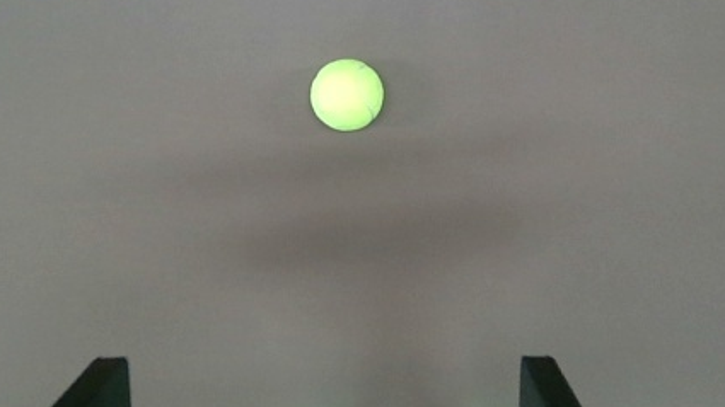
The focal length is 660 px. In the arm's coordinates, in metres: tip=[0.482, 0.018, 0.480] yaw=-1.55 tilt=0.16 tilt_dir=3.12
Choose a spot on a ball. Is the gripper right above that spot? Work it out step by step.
Ball: at (348, 96)
Where the gripper would land: (359, 64)
Error right in the image: about -0.011 m
Error up in the image: about -0.026 m
Image right, in the arm's axes = (cos(yaw), sin(yaw)) = (cos(-1.55), sin(-1.55)) = (0.021, -1.000)
Image up, in the arm's axes = (-sin(yaw), cos(yaw)) = (1.000, 0.021)
Move = error right * image right + error up * image up = -0.011 * (0.021, -1.000) + (-0.026) * (1.000, 0.021) = (-0.026, 0.010) m
New position = tip + move = (0.482, 0.018) + (-0.026, 0.010) = (0.456, 0.028) m
Length of the move = sqrt((-0.026)^2 + 0.010^2) = 0.028 m
Lined up (within 0.02 m)? 0.028 >= 0.02, so no
